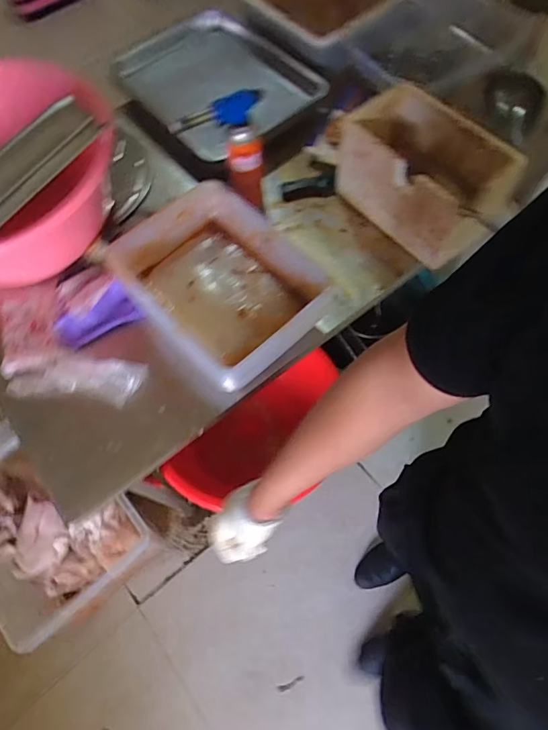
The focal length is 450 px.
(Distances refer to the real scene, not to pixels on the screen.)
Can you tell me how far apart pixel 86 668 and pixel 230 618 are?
0.445 m

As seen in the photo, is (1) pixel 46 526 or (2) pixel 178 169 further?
(1) pixel 46 526

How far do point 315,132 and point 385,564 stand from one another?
123.0 centimetres

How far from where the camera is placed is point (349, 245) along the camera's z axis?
924 mm

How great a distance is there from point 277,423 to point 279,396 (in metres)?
0.087

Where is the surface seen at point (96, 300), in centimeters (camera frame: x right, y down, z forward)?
(-33.0, -11.9, 84.0)

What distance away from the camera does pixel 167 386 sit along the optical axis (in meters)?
0.790

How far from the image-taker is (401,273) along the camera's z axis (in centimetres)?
87.6

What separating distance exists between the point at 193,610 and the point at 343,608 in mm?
465

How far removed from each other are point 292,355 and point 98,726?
1273 millimetres

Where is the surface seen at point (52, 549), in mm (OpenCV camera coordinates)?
(-570, 475, 1159)

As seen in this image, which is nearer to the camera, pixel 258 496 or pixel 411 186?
pixel 258 496

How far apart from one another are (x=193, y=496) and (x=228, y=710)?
699 millimetres

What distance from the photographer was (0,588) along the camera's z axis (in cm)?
117.7

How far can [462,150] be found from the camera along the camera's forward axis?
0.828 meters

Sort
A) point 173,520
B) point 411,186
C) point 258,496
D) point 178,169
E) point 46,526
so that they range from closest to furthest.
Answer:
point 258,496
point 411,186
point 178,169
point 46,526
point 173,520

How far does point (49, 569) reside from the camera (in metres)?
1.208

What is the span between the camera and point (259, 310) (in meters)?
0.789

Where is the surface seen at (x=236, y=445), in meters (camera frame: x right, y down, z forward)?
(-0.117, 0.248, 1.395)

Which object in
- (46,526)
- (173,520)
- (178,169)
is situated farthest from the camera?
(173,520)

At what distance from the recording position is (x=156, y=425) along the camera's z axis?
78.0cm

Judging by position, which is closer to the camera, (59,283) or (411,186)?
(411,186)

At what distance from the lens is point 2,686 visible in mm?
1345
